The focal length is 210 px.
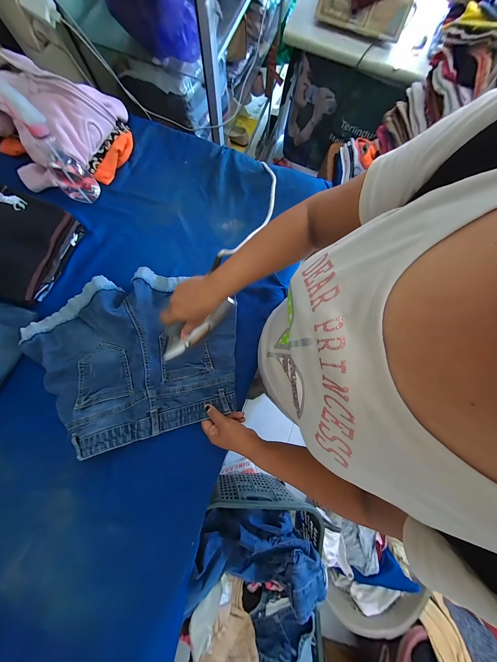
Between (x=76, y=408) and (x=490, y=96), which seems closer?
(x=490, y=96)

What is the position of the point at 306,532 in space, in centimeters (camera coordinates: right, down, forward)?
(20.9, 72.7, 76.7)

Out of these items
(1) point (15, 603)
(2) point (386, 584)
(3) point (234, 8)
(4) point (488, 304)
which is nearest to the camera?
(4) point (488, 304)

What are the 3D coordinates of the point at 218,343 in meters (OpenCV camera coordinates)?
(-0.067, 0.027, 0.478)

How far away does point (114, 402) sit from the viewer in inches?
16.70

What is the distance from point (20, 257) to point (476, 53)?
1274 mm

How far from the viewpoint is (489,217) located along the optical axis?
0.435 ft

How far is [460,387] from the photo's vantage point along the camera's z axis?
133 mm

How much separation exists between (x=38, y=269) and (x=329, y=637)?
6.934 ft

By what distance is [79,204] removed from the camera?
0.531 m

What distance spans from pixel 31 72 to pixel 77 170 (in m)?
0.213

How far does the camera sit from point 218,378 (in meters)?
0.451

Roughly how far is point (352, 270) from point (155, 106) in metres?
0.952

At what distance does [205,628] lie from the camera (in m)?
0.597

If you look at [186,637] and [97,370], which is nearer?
[97,370]

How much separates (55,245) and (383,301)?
62.6 centimetres

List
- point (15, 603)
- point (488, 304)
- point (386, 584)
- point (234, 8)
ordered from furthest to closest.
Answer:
point (386, 584), point (234, 8), point (15, 603), point (488, 304)

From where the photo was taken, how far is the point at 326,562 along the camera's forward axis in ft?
2.728

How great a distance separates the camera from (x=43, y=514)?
41.8 cm

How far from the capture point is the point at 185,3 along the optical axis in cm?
48.5

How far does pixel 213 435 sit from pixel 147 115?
2.912 ft

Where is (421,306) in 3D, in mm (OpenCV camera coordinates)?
(121, -17, 149)

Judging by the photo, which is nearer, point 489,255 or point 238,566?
point 489,255
